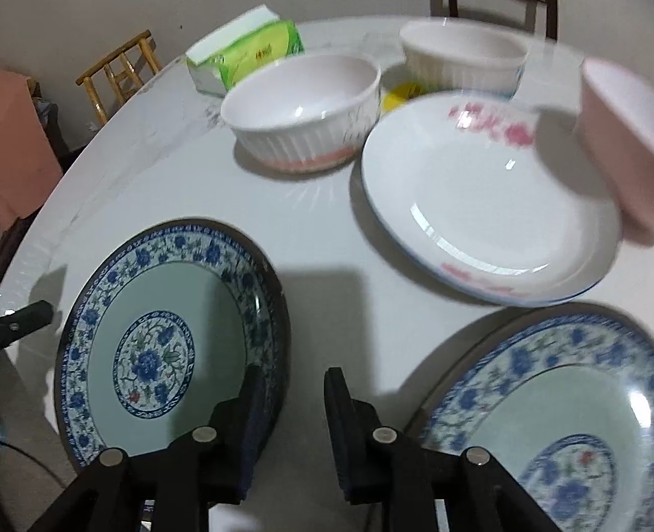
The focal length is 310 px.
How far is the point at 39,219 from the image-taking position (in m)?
0.36

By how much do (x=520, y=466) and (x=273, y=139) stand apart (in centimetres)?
21.8

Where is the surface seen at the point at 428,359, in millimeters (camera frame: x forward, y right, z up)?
(143, 51, -45)

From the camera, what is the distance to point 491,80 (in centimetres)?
18.0

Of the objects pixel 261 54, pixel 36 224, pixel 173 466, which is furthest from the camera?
pixel 36 224

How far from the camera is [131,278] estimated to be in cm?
20.1

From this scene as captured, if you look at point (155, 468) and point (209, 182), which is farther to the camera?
point (209, 182)

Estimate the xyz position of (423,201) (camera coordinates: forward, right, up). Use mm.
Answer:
(191, 63, 42)

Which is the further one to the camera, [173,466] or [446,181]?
[446,181]

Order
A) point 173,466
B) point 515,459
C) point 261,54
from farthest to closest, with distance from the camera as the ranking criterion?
point 261,54, point 515,459, point 173,466

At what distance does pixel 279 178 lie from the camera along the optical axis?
0.759 ft

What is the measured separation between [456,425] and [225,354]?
0.406 ft

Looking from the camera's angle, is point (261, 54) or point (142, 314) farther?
point (261, 54)

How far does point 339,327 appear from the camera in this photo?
16.1 cm

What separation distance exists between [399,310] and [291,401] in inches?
2.85

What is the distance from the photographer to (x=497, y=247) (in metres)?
0.16

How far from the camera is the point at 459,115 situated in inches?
8.07

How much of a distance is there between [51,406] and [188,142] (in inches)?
12.01

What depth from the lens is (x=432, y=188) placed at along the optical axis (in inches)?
7.71

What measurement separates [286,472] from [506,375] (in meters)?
0.12

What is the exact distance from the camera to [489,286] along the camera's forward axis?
0.14 meters

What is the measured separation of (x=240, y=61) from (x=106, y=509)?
1.320 ft

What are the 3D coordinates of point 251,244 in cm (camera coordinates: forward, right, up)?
(17.1, -4.2, 1.2)
